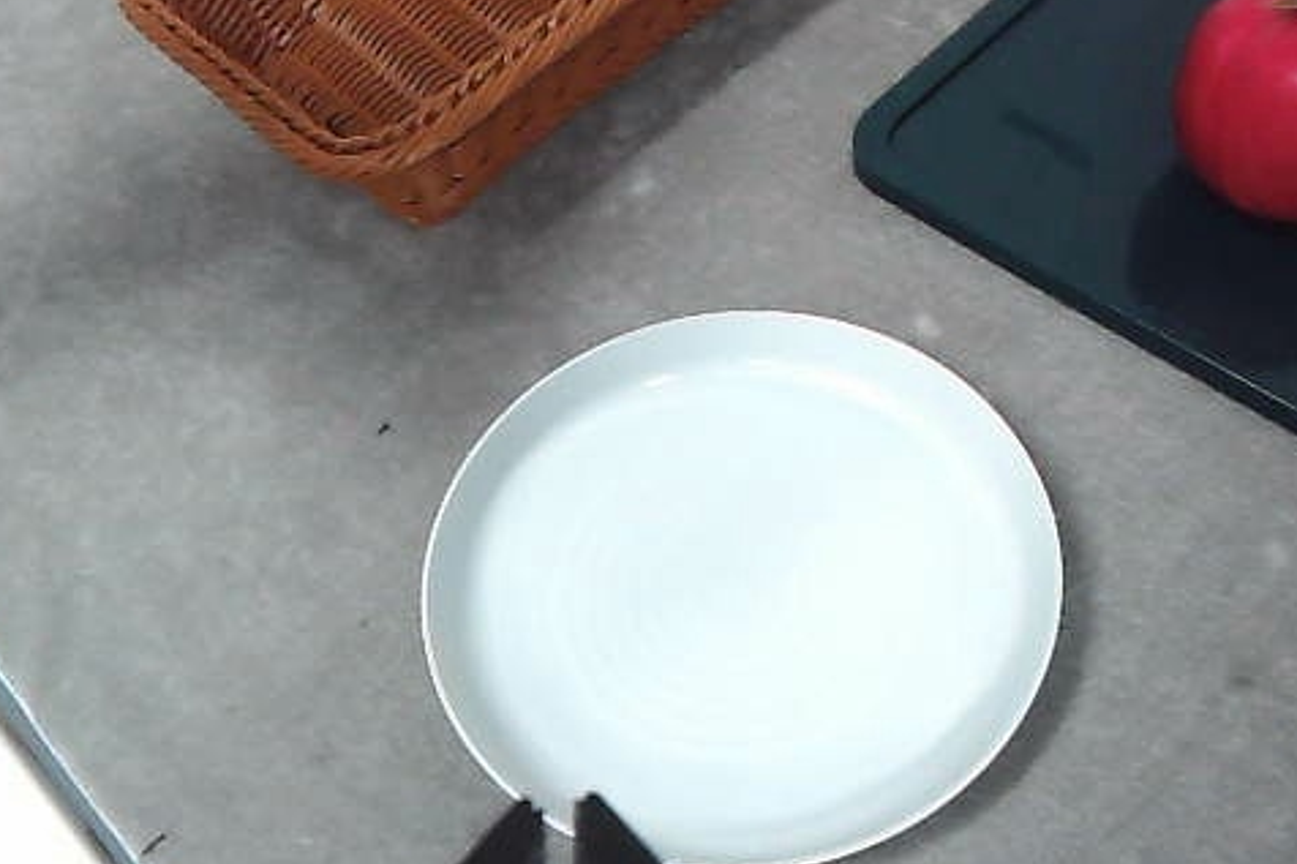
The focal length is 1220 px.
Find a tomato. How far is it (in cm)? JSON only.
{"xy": [1290, 74], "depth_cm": 34.7}
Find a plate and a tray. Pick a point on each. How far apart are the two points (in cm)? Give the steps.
Plate: pixel (745, 565), depth: about 37.7 cm
Tray: pixel (1025, 137), depth: about 43.4 cm
Difference across the image: about 18.4 cm
Depth difference = 43.4 - 37.7 = 5.7 cm
Total distance = sqrt(difference across the image^2 + depth difference^2) = sqrt(18.4^2 + 5.7^2) = 19.3 cm
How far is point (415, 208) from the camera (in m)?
0.468
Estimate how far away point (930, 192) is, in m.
0.426
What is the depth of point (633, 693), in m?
0.364
